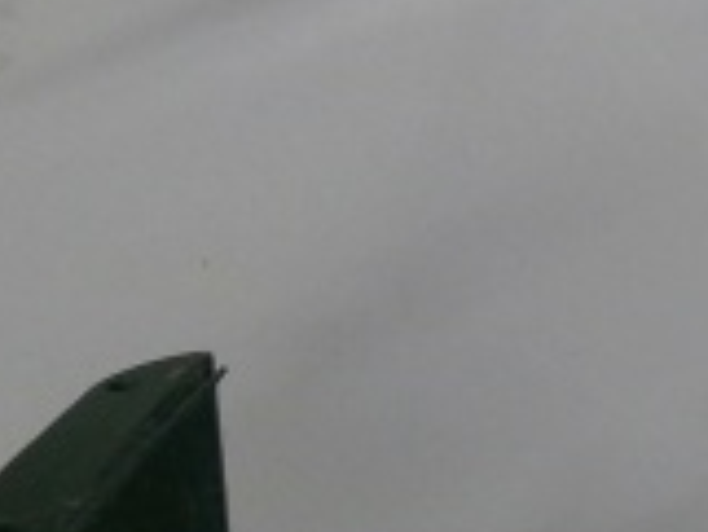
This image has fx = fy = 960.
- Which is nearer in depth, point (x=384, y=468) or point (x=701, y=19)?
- point (x=384, y=468)
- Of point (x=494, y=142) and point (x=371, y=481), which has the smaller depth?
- point (x=371, y=481)
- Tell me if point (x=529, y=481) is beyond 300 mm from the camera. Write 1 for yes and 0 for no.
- 0
